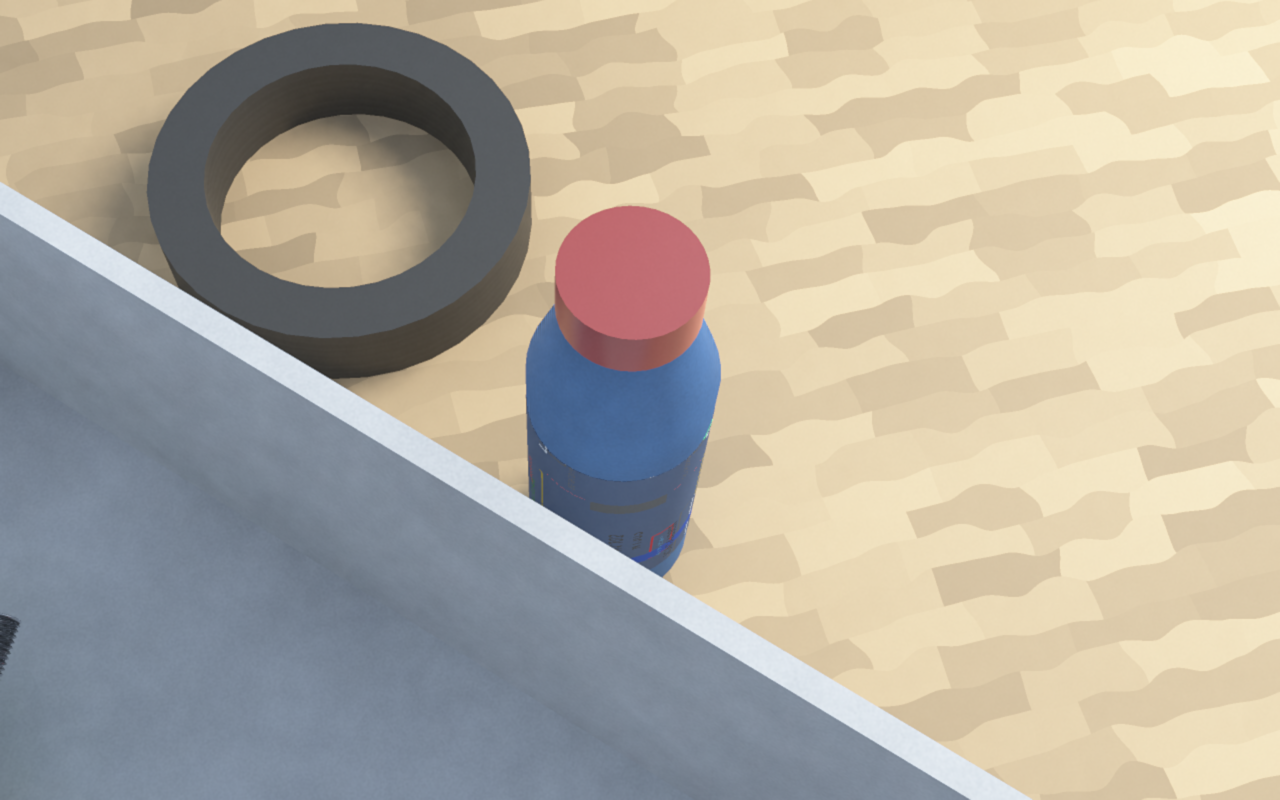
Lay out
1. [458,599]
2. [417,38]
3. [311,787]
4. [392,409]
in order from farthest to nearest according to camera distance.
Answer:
1. [417,38]
2. [392,409]
3. [311,787]
4. [458,599]

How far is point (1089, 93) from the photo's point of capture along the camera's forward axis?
1.568 ft

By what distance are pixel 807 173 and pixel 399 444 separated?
0.713 feet

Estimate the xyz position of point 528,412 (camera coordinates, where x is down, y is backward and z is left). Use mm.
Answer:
(3, -330, 25)

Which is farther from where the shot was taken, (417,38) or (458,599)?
(417,38)

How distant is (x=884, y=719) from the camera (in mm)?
262

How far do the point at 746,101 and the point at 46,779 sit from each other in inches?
10.99

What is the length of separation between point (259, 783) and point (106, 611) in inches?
2.42

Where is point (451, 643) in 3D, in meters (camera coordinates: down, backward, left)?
(0.062, -0.380, 0.048)

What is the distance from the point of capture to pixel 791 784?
0.310m

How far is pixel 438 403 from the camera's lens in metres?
0.417

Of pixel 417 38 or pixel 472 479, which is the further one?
pixel 417 38

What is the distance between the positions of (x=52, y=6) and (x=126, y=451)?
161 mm

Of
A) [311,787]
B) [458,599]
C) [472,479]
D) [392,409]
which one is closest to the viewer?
[472,479]

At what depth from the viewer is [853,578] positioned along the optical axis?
40.1cm

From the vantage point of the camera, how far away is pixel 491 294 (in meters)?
0.420

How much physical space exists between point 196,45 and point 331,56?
0.057 m

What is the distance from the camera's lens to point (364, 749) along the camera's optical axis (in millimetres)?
370

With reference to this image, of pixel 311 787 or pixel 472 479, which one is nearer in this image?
pixel 472 479

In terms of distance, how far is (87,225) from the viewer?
436 mm

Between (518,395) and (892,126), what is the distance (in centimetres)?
15.0

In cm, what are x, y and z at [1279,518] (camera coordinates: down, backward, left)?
(3.3, -41.5, -17.8)

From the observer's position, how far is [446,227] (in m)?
0.443
